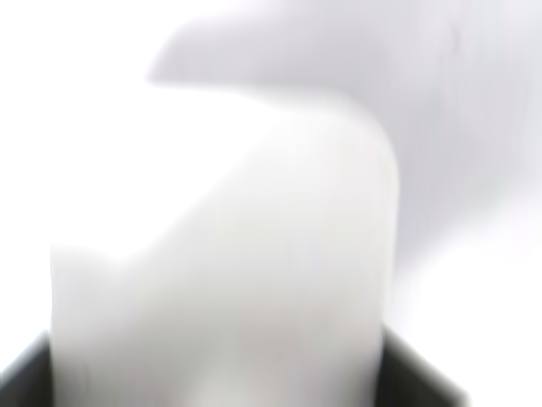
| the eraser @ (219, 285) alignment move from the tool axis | Right 0 inches; up 1 inch. |
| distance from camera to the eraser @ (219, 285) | 4 inches. |
